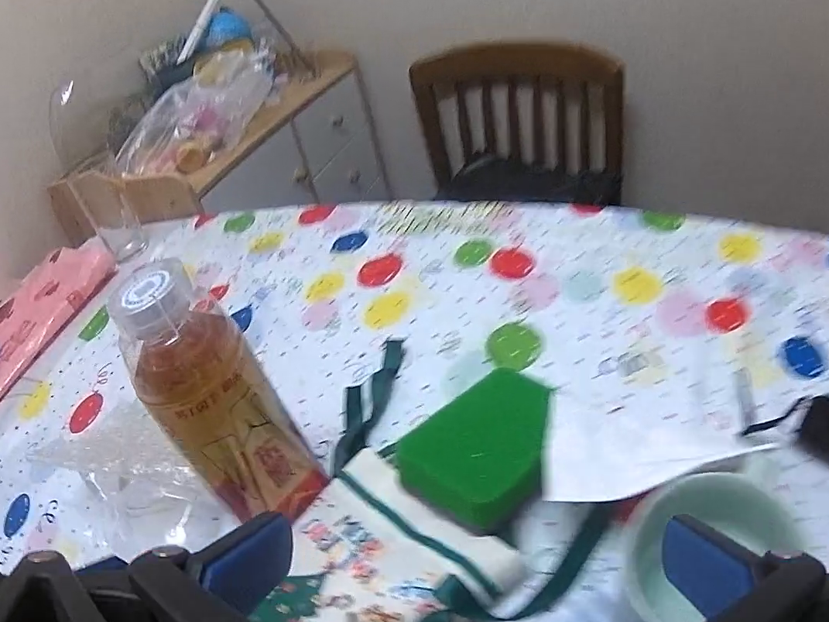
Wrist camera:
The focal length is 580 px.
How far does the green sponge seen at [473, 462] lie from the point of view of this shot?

Its depth is about 30.1 centimeters.

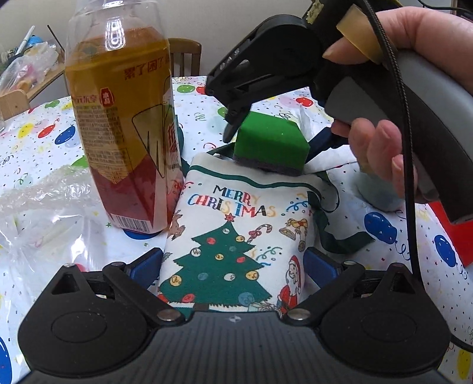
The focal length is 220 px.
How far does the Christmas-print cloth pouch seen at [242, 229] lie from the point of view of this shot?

Its depth is about 14.9 centimeters.

